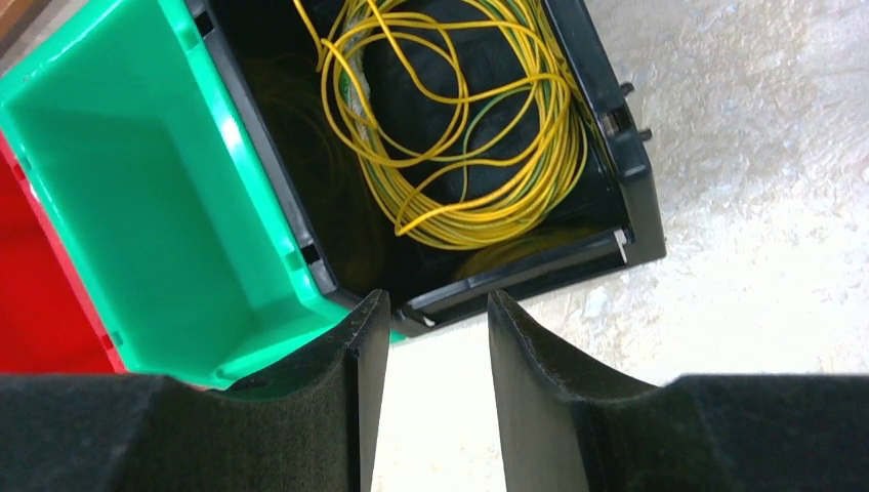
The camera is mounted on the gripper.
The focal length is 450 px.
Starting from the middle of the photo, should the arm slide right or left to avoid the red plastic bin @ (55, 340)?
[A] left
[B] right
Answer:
[B]
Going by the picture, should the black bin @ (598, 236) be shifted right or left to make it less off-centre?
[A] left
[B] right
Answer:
[A]
